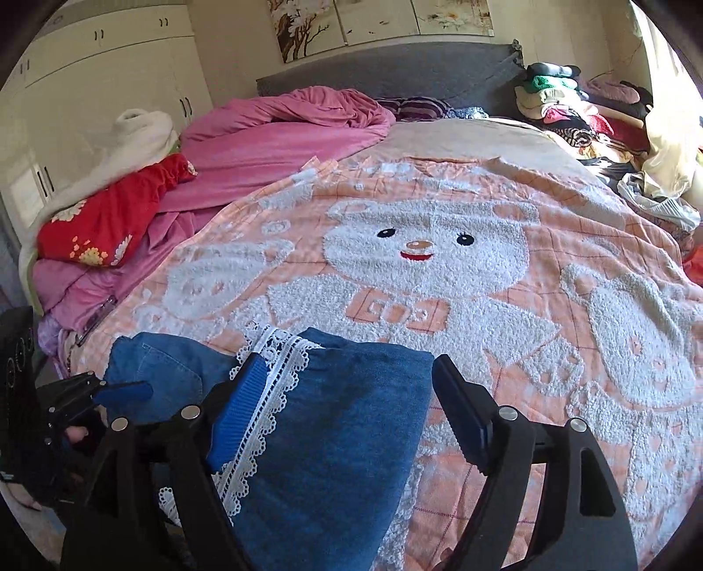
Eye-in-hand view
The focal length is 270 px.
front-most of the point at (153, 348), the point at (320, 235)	The point at (153, 348).
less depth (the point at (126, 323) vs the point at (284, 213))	The point at (126, 323).
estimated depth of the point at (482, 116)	131.6 centimeters.
